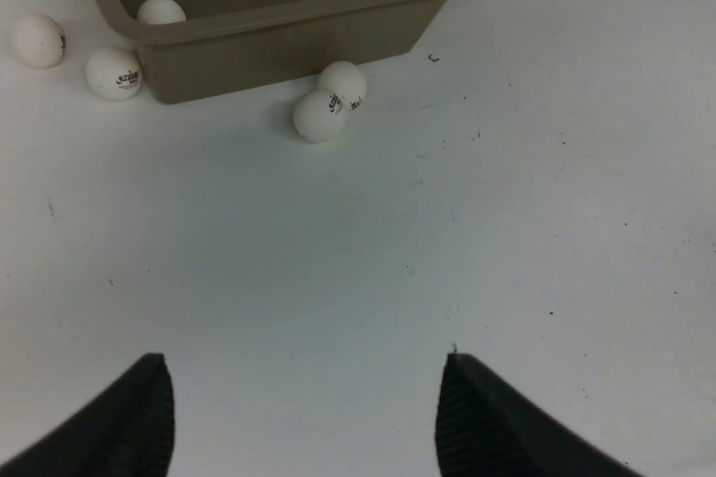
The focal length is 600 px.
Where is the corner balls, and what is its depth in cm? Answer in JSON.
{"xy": [113, 73], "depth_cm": 42.7}
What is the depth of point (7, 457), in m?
0.31
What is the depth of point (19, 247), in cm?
37.7
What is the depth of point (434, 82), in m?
0.53
